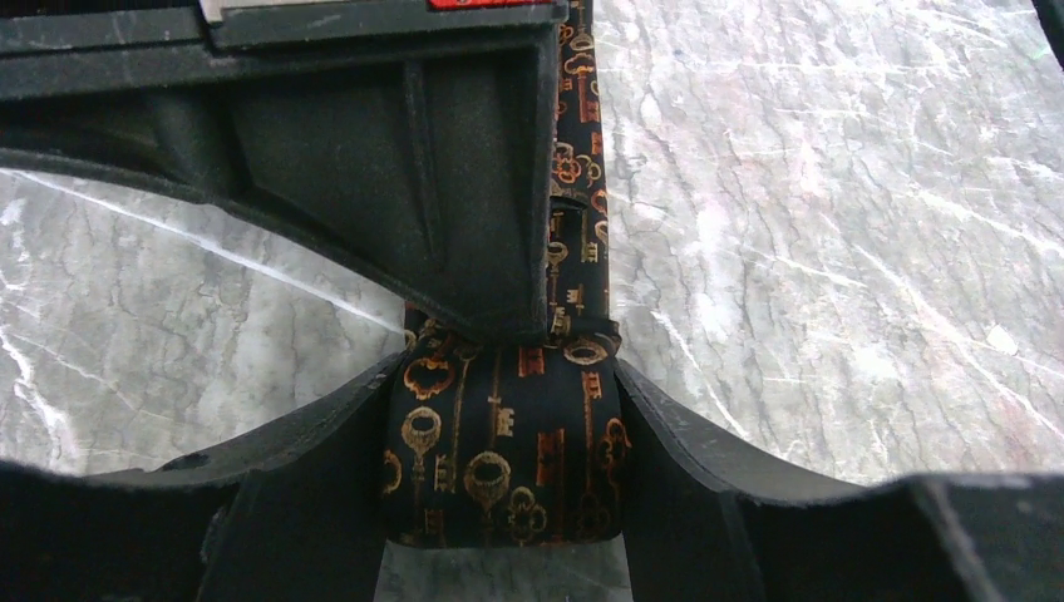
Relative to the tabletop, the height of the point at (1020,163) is 0.0 in.
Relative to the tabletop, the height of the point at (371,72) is 3.5 in.
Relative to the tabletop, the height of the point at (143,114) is 3.3 in.
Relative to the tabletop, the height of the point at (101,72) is 3.6 in.
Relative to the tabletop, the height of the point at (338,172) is 3.0 in.
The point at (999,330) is 0.0 in above the tabletop.
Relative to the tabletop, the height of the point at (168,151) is 3.2 in.
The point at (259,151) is 3.1 in above the tabletop.
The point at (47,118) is 3.2 in above the tabletop.
